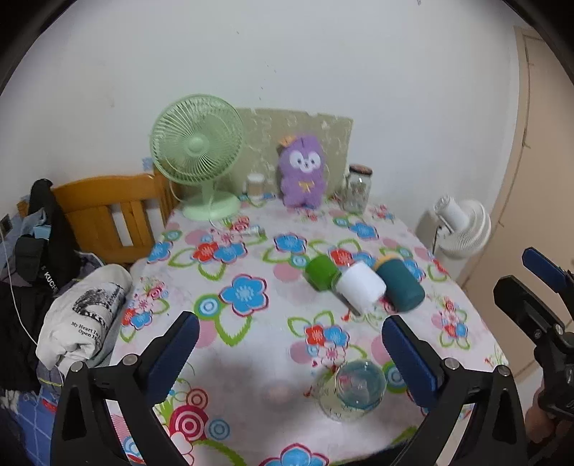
The green fan @ [196, 139] lies at a distance from the purple plush @ [304, 185] of about three hundred thirty millimetres.
The width across the purple plush works out to one hundred twenty-three millimetres.
The nearer to the camera, of the purple plush and the green fan, is the green fan.
